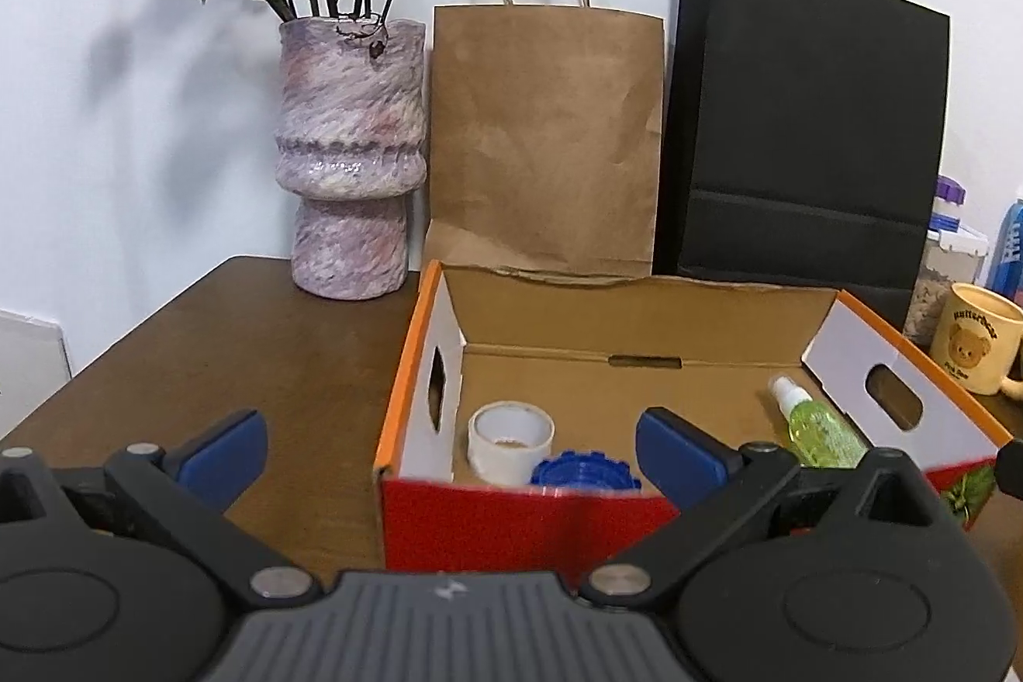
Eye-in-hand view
> Can you tell me if the white cap located at <789, 391> is right or left of the purple vase in this shot?
right
> Compared to the blue cap located at <592, 472>, is the white cap located at <789, 391> more to the left or to the right in this photo?
right
> Estimate the width of the purple vase: is it below 300 mm?
yes
> From the camera's view, to reach the white cap located at <789, 391>, which way must the cardboard box located at <604, 353> travel horizontally?
right
> To put the blue cap located at <592, 472> at the cardboard box located at <604, 353>, which way in the frame must it move? Answer with up or down.
up
> If the purple vase is the reference, is the blue cap located at <592, 472> farther from the camera or closer?
closer
> For the white cap located at <789, 391> to end up at the tape roll, does it shift right or left?
left
